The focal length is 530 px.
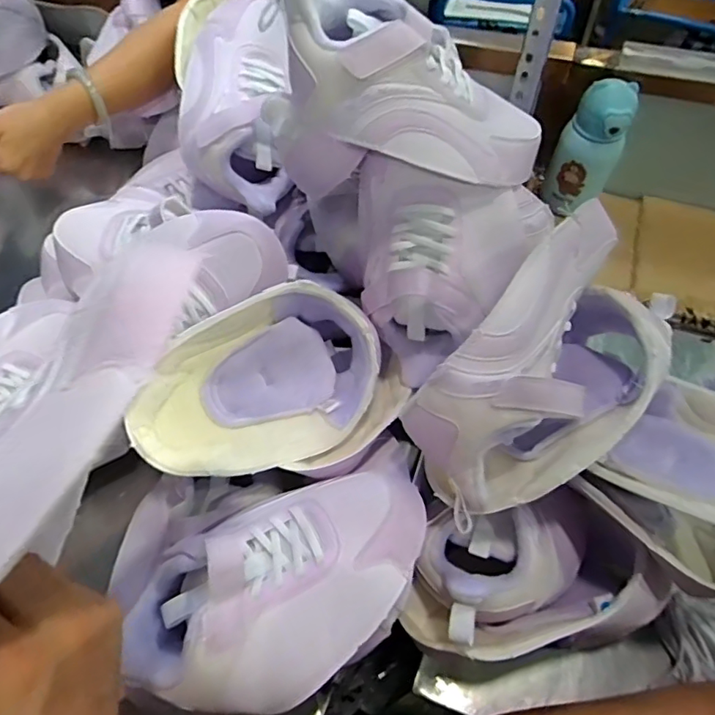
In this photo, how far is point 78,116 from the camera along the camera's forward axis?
62.1cm

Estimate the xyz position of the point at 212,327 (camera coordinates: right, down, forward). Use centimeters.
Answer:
(-12.8, -2.7, 46.4)

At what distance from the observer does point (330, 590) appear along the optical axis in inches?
14.42

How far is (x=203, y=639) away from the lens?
0.343 meters

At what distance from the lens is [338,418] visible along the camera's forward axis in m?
0.480

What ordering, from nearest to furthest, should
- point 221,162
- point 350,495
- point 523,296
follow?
point 523,296
point 350,495
point 221,162

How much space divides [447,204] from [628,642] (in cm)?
42.0

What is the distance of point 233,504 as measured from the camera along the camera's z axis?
0.464 metres

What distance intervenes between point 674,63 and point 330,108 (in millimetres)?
521

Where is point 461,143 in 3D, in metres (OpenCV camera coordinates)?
(0.081, -0.166, 0.409)

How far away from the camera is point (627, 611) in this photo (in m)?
0.390

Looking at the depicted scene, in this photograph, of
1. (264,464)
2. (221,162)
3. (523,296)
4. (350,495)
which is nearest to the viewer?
(523,296)

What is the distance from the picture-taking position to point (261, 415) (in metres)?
0.479

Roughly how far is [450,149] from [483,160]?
0.106ft

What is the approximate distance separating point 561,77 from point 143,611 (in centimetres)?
78.7

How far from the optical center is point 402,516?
389 mm

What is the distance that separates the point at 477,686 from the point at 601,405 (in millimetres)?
266

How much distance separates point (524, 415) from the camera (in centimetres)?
36.3

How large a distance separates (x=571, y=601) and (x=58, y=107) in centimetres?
73.2

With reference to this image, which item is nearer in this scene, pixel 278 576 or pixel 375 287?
pixel 278 576

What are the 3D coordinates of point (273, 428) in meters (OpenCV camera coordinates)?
(-0.076, 0.065, 0.478)

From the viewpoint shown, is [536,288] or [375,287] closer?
[536,288]
